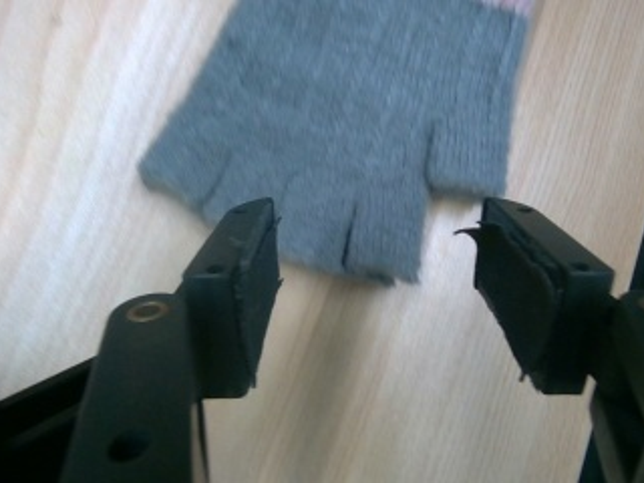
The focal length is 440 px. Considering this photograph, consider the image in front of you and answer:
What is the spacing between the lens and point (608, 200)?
16.6cm

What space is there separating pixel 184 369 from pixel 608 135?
0.183m

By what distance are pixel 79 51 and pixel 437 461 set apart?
19.0 cm

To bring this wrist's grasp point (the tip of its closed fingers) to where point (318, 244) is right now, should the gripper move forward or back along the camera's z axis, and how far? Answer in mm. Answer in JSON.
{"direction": "forward", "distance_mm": 47}

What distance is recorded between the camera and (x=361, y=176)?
0.159 meters

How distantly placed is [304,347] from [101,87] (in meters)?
0.114

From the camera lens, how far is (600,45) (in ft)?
0.571

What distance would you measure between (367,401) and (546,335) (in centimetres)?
8.7

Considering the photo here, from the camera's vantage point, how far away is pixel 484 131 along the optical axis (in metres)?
0.165

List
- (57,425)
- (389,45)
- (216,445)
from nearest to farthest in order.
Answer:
(57,425)
(216,445)
(389,45)

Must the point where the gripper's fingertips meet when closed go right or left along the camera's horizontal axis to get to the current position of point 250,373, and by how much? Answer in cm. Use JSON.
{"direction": "left", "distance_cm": 2.6}

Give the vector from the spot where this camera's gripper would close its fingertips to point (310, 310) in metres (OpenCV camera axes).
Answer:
(-0.015, 0.029, 0.045)

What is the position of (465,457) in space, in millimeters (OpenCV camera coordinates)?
(51, 76, 150)

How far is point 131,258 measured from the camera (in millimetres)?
150

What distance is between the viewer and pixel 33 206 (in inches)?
5.88

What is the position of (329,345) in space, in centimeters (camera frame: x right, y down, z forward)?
(0.3, 3.6, 15.1)

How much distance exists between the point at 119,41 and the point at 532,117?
0.513ft

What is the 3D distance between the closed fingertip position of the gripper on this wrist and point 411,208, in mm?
56

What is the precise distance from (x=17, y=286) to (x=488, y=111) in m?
0.176

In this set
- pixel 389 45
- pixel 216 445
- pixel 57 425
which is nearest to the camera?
pixel 57 425

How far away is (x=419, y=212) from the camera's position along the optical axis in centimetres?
15.9

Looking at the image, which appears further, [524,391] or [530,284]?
[524,391]

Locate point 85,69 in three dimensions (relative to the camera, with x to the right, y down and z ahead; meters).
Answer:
(-0.082, -0.060, 0.156)

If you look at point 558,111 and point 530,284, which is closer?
point 530,284

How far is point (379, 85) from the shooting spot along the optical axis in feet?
0.537

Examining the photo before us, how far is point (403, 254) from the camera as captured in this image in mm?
156

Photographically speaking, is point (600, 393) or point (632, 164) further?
point (632, 164)
